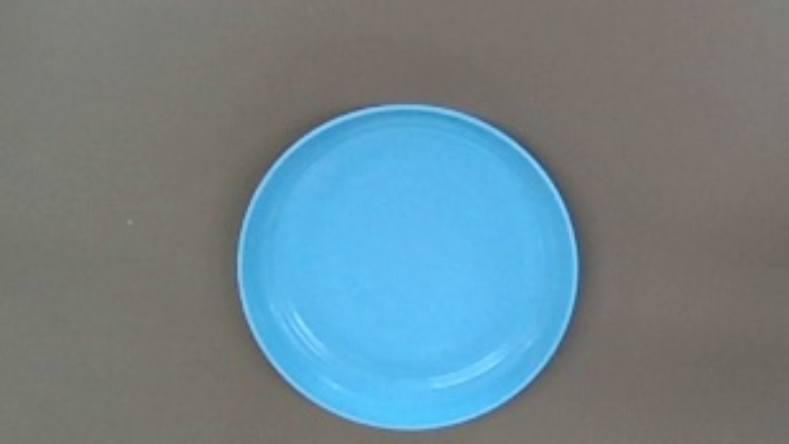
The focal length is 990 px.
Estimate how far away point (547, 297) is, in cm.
59.9
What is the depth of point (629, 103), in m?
0.586
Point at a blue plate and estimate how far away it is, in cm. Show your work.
Pixel: (409, 241)
Endpoints: (238, 266), (575, 266)
Span in pixels = 575 - 238 = 337 px
Actual span ≈ 20.1 cm
Distance = focal length × actual span / span in pixels = 990 × 20.1 / 337 = 59.0 cm
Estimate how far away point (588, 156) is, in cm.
59.2
